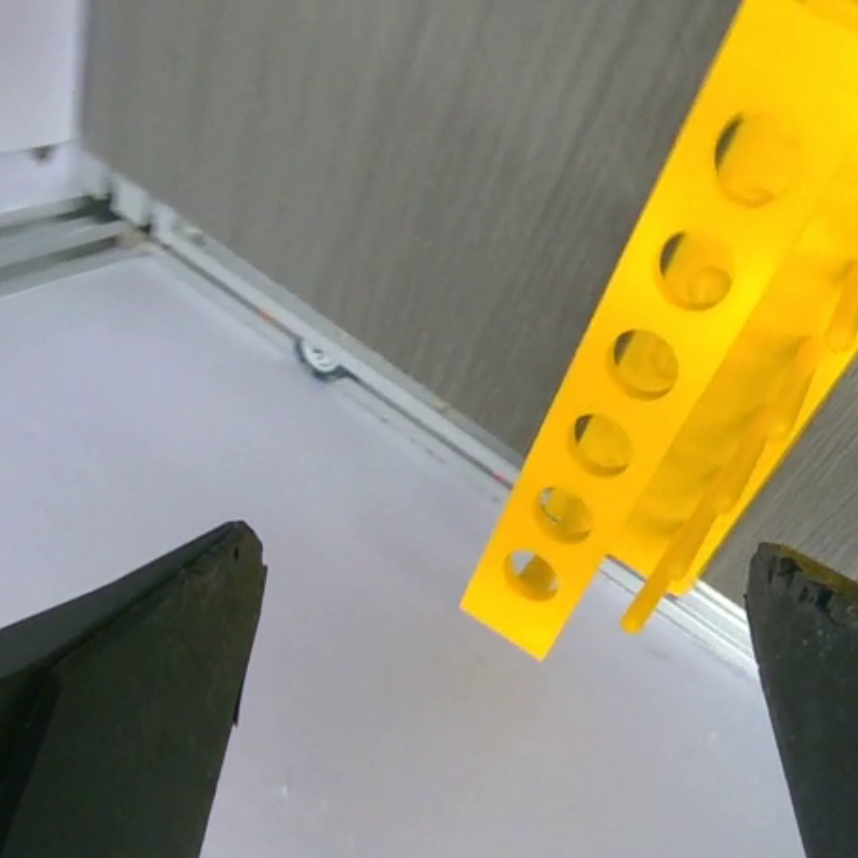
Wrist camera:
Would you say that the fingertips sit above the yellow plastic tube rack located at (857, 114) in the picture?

No.

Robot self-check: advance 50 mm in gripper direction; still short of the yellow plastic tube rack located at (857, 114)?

Yes.

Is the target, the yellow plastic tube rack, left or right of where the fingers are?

right

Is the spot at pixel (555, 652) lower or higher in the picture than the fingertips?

Lower.

